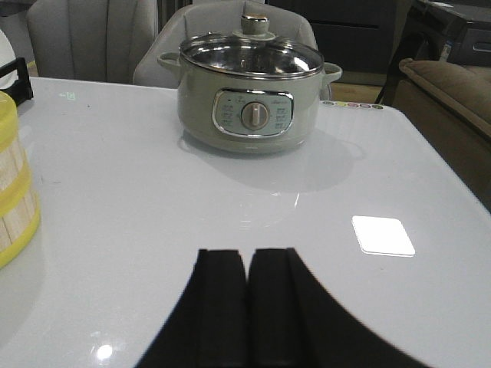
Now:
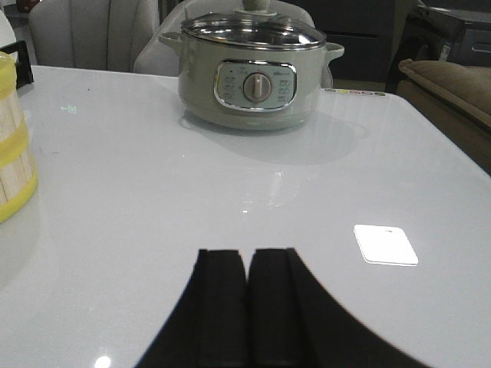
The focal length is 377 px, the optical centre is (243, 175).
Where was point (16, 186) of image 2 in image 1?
[20, 228]
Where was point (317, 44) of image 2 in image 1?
[316, 70]
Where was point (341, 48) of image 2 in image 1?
[339, 71]
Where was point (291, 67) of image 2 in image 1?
[288, 95]
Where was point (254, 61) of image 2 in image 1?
[252, 91]
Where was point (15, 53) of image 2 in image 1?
[15, 71]
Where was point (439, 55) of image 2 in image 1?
[439, 54]
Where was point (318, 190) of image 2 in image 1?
[313, 223]
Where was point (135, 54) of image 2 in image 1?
[134, 57]
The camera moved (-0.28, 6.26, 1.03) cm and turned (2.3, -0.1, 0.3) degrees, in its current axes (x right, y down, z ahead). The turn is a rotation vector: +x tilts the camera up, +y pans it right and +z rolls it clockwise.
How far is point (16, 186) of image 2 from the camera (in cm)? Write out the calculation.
Same point in image 1: (20, 228)
Lens distortion: small
Corrected for the turn = (20, 228) rotated by (-2.3, 0.1, -0.3) degrees = (20, 245)
Parallax in y = 245 - 186 = 59 px
Pixels from centre = 245 - 175 = 70 px
Depth = (focal length * move down - pixels from centre * move ahead) / parallax = (377 * 6.26 - 70 * 1.03) / 59 = (2360.02 - 72.1) / 59 = 2287.92 / 59 = 38.8 cm
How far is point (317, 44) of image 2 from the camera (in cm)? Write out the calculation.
Same point in image 1: (316, 70)
Lens distortion: small
Corrected for the turn = (316, 70) rotated by (-2.3, 0.1, -0.3) degrees = (315, 86)
Parallax in y = 86 - 44 = 42 px
Pixels from centre = 86 - 175 = -89 px
Depth = (focal length * move down - pixels from centre * move ahead) / parallax = (377 * 6.26 - (-89) * 1.03) / 42 = (2360.02 - (-91.67)) / 42 = 2451.69 / 42 = 58.4 cm
